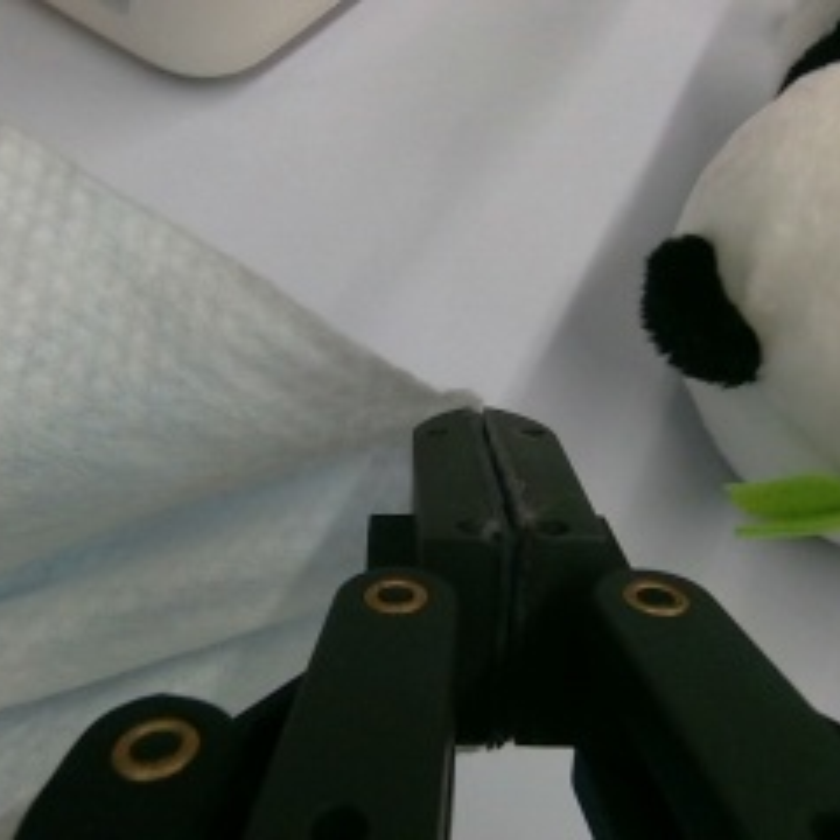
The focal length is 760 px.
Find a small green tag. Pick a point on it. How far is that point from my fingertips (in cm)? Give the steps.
Where the fingertips would meet: pixel (474, 471), depth ≈ 11.4 cm
Small green tag: pixel (803, 505), depth ≈ 17.4 cm
Forward = object depth − fingertip depth = 17.4 − 11.4 = 6.0 cm
Right of the fingertips ≈ 8.1 cm
Down from the fingertips ≈ 1.2 cm
Distance = √(forward² + right² + down²) = √(6.0² + 8.1² + 1.2²) = 10.2 cm
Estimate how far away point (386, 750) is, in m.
0.05
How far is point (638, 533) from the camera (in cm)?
21.7
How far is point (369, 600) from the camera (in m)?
0.07
